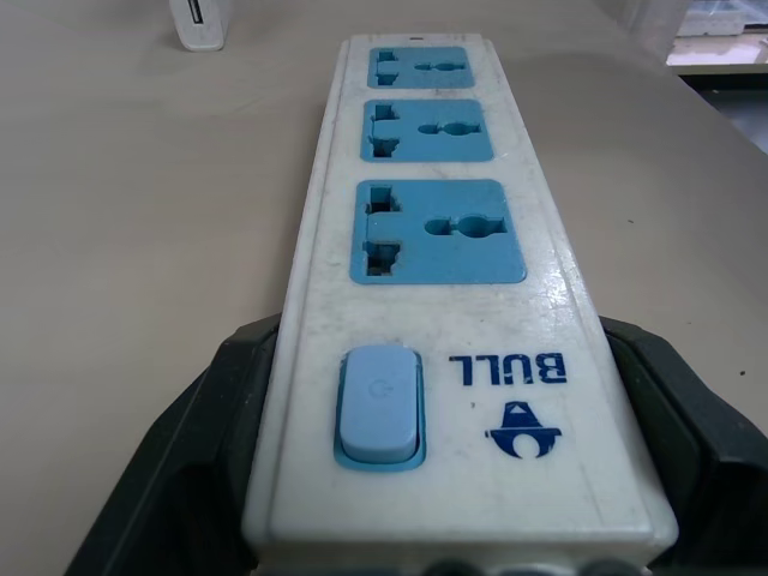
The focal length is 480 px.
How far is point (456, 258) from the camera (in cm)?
8.7
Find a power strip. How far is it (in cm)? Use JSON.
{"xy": [449, 419], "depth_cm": 6.7}
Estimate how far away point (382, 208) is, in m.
0.106
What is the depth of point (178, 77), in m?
0.213
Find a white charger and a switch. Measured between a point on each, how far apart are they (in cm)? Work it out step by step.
White charger: pixel (201, 21), depth ≈ 22.1 cm
Switch: pixel (379, 381), depth ≈ 6.8 cm
Gap in the image plane ≈ 16.5 cm
Depth gap = 22.1 − 6.8 = 15.3 cm
Total distance = √(gap in the image plane² + depth gap²) = √(16.5² + 15.3²) = 22.5 cm
